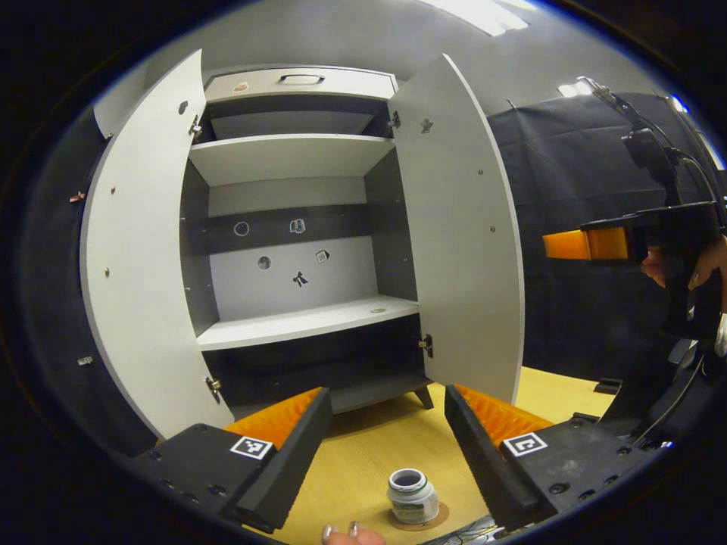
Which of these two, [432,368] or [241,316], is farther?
[241,316]

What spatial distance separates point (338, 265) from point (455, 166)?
49.0cm

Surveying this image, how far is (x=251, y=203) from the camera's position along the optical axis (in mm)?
647

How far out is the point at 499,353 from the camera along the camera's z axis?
0.309 meters

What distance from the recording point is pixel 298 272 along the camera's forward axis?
704 millimetres

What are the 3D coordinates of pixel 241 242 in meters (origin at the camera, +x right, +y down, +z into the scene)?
(-0.359, -0.100, 0.642)

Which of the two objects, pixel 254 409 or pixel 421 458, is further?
pixel 254 409

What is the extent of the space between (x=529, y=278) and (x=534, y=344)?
42.2 cm

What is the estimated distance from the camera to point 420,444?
0.402m

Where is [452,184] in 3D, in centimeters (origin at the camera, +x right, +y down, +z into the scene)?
(14.6, -17.0, 36.2)

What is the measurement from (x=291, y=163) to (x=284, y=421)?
0.663m

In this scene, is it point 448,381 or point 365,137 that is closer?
point 448,381

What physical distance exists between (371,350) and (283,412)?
2.207 feet

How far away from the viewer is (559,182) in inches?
31.46

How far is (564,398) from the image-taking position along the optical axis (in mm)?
382

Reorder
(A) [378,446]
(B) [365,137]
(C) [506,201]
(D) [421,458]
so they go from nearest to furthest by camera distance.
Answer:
1. (C) [506,201]
2. (D) [421,458]
3. (A) [378,446]
4. (B) [365,137]

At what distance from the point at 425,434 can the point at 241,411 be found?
42.8 cm

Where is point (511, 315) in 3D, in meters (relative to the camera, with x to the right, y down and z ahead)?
(0.205, 0.068, 0.287)

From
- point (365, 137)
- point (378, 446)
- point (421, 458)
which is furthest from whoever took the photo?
point (365, 137)

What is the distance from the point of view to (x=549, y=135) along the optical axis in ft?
2.474

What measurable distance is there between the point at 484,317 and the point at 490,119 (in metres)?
1.356

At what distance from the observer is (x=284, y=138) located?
44.4cm

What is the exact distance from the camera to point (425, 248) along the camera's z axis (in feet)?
1.529
